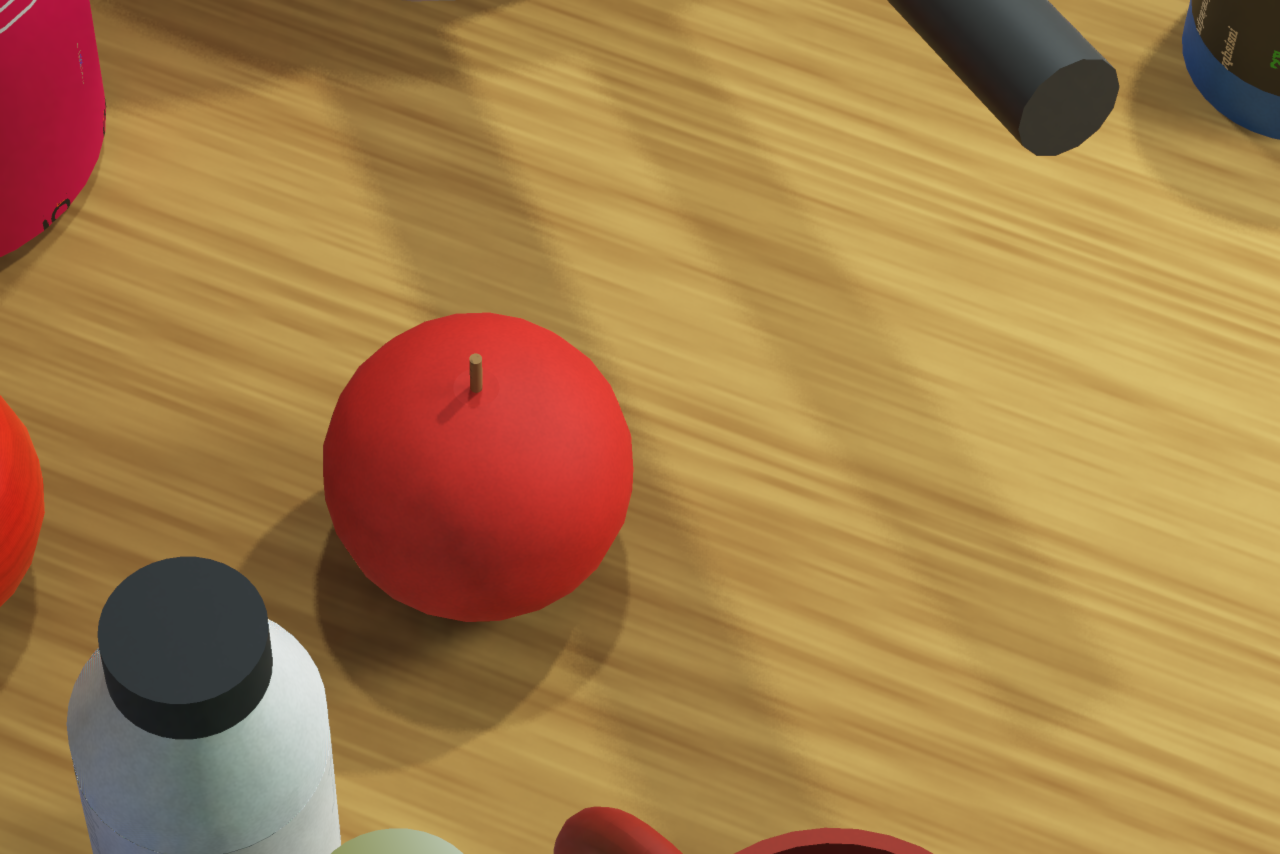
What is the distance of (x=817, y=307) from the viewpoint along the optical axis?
2.621 ft

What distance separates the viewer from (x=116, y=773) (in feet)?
2.113

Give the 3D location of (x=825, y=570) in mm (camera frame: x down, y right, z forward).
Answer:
(30, 39, 761)

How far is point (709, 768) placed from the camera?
73.5cm

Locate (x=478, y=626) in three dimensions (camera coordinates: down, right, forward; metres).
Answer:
(0.042, -0.034, 0.752)

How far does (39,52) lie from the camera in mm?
756

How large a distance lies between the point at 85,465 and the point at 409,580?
0.092 metres

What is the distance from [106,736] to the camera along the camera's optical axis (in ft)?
2.110

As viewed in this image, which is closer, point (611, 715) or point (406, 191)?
point (611, 715)

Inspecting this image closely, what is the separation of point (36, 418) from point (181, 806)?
0.523 ft

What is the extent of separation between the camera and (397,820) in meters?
0.727

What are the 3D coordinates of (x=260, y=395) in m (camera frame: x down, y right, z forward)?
(-0.007, -0.083, 0.782)

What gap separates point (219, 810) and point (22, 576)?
10.9 cm

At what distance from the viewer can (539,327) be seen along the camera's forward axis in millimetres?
735

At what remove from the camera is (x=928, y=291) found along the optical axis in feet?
2.631

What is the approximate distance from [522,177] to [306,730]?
0.202 m

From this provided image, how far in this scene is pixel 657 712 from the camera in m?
0.742

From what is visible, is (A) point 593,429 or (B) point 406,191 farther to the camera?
(B) point 406,191

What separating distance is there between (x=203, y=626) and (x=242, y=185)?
7.97 inches

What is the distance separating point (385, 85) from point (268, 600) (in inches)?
5.50
